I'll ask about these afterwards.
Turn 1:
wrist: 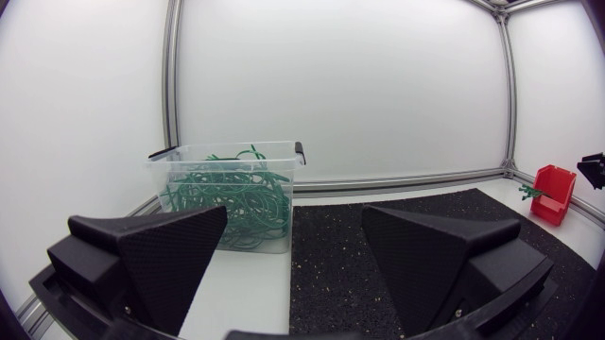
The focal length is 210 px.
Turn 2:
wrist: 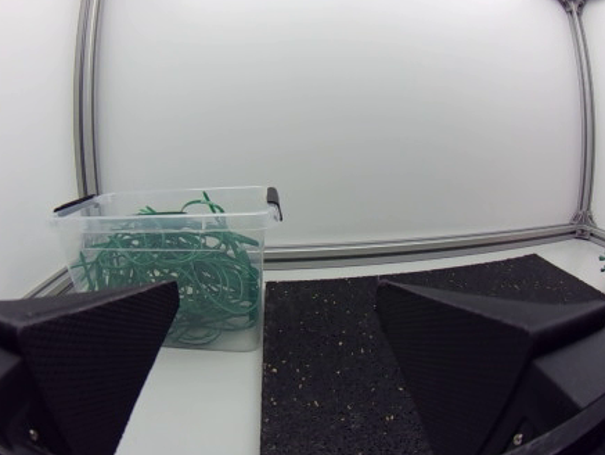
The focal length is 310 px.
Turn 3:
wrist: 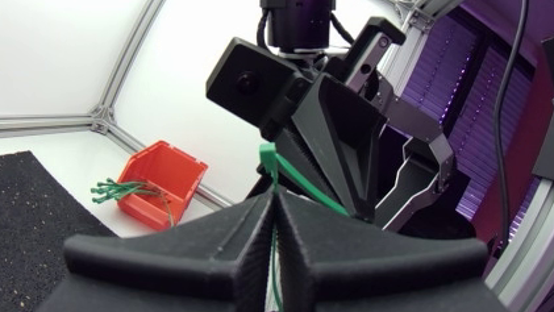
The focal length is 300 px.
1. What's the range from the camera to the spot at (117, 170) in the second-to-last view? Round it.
57 centimeters.
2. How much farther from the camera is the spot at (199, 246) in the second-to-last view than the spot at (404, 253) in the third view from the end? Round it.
23 centimeters.
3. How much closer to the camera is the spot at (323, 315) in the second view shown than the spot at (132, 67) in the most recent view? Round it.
42 centimeters.
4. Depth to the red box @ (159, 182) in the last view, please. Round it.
74 centimeters.
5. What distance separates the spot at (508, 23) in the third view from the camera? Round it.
187 centimeters.
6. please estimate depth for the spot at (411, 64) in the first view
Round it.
56 centimeters.
